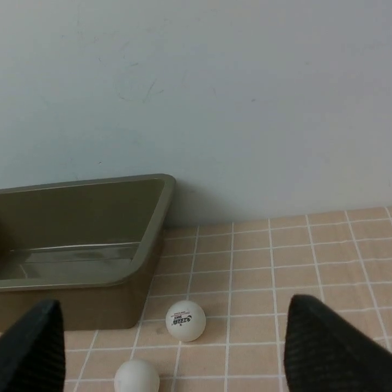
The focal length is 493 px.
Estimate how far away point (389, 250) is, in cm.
55.9
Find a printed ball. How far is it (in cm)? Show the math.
Location: (185, 321)
Edges: (185, 300), (185, 342)
Size in pixels = 342 - 300 = 42 px
Physical size ≈ 4.1 cm
Depth = focal length * physical size / size in pixels = 493 * 4.1 / 42 = 48.1 cm
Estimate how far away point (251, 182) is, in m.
0.654
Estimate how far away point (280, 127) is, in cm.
60.9
